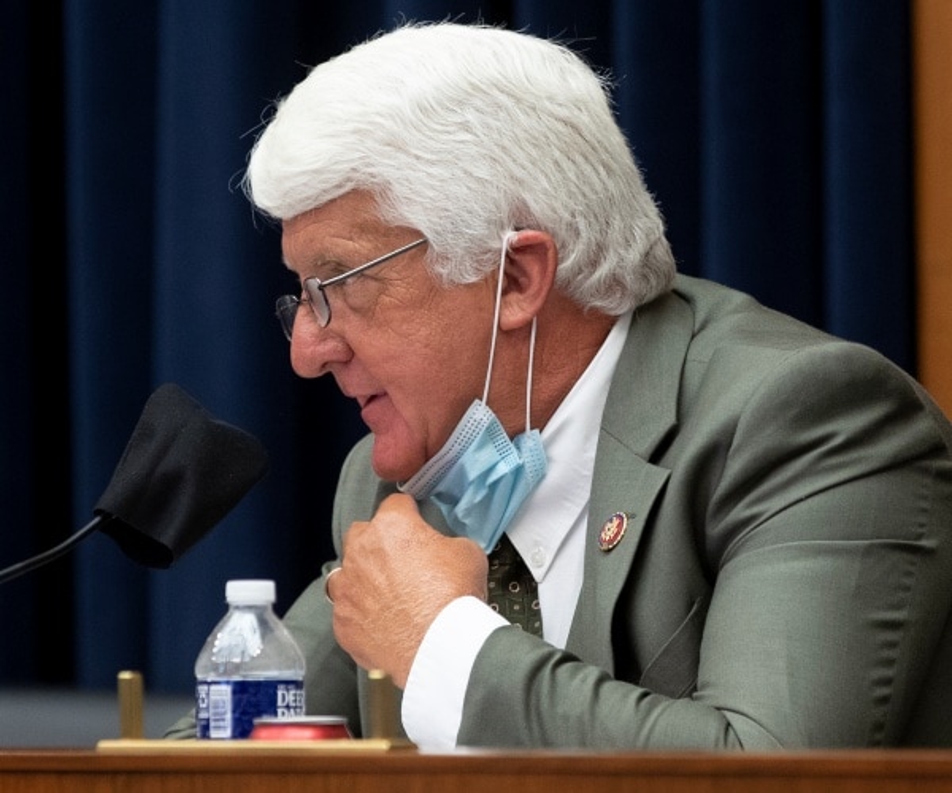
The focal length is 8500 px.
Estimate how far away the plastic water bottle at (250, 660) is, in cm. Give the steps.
Opposite edges: (244, 580), (244, 739)
Actual span ≈ 8.8 cm
Apparent span = 739 − 580 = 159 px
Depth = focal length × actual span / apparent span = 8500 × 8.8 / 159 = 470.4 cm
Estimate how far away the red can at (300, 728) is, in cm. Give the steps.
Opposite edges: (252, 727), (348, 727)
Actual span ≈ 5.0 cm
Apparent span = 348 − 252 = 96 px
Depth = focal length × actual span / apparent span = 8500 × 5.0 / 96 = 442.7 cm
